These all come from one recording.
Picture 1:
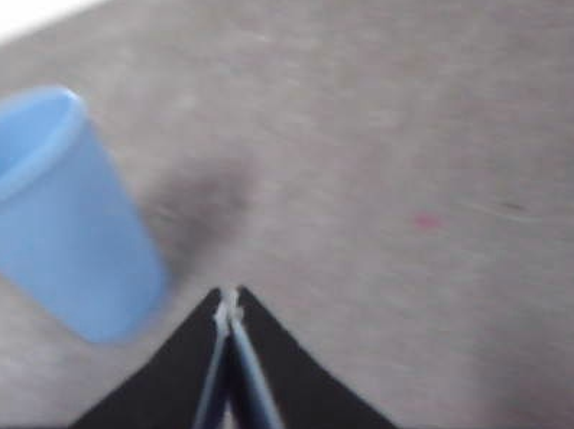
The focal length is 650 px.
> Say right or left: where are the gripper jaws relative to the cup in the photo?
Right
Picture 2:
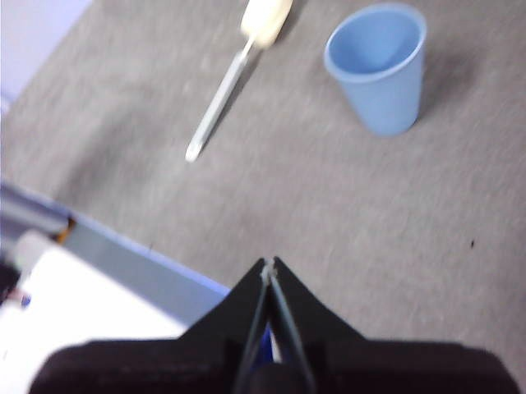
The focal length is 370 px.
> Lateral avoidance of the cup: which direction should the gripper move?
Left
